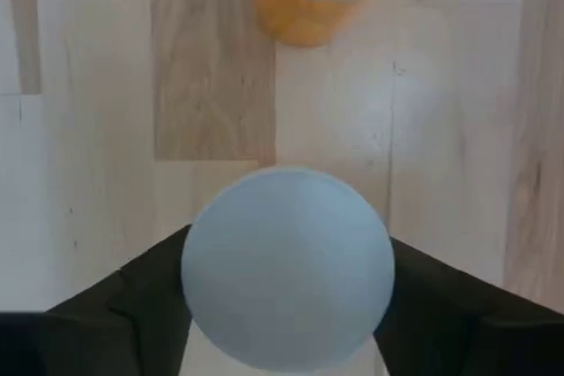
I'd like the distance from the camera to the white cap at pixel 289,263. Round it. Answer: Around 3 inches
